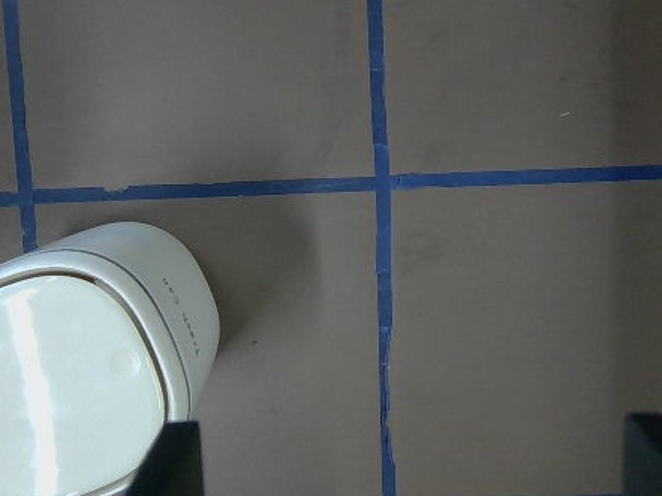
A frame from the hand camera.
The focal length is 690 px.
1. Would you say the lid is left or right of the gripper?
left
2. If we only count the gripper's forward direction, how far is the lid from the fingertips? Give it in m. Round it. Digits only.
0.18
